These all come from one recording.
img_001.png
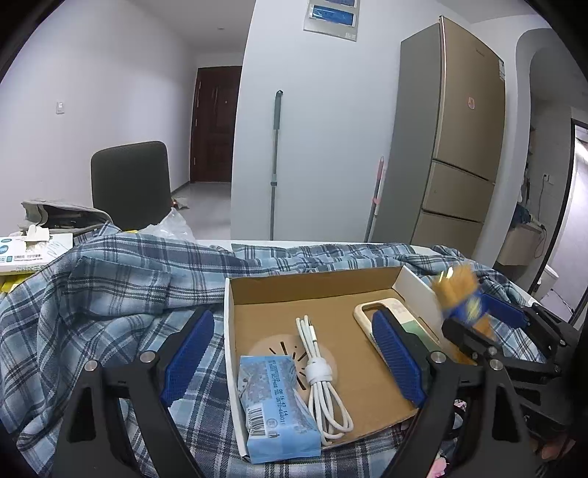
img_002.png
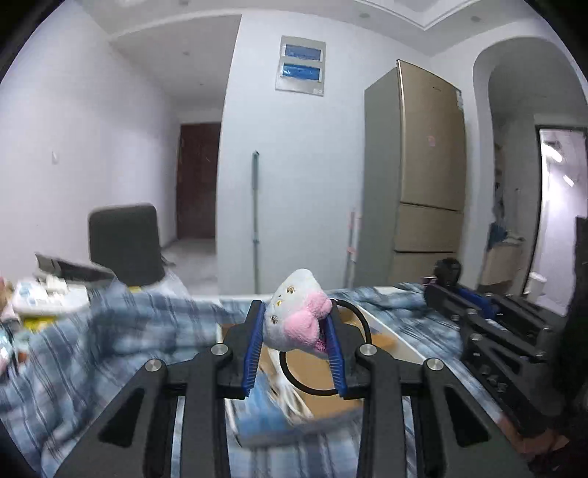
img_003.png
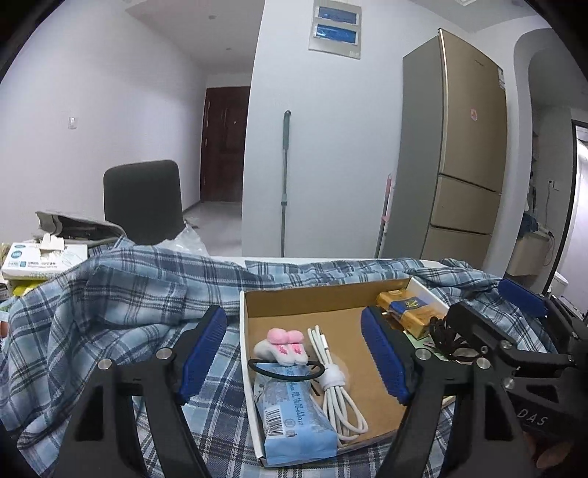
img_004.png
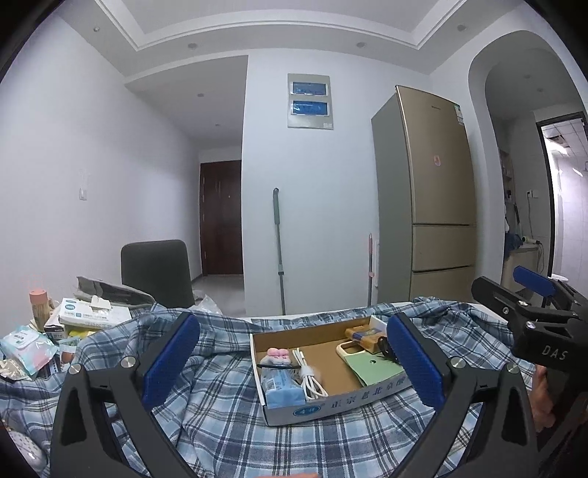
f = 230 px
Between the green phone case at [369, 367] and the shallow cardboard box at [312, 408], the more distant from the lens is the green phone case.
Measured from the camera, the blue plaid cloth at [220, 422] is 19.8 centimetres away.
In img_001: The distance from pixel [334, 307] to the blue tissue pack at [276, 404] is 17.1 centimetres.
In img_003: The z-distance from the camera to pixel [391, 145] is 122.7 centimetres.
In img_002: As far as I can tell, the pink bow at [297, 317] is 9.6 centimetres from the camera.
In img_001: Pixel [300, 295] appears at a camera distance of 27.0 centimetres.
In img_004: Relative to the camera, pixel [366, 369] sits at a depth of 27.7 centimetres.
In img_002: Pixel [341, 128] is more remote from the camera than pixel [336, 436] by 116.5 centimetres.
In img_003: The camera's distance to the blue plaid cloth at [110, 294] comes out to 17.4 centimetres.
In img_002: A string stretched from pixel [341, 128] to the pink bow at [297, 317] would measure 152.9 centimetres.
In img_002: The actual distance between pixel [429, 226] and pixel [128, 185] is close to 286.4 centimetres.
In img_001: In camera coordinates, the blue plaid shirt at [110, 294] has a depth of 17.3 centimetres.
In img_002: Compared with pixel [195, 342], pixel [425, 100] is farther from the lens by 58.7 centimetres.
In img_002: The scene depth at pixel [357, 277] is 153.2 centimetres.
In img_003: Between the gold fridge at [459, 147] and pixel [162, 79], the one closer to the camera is the gold fridge at [459, 147].
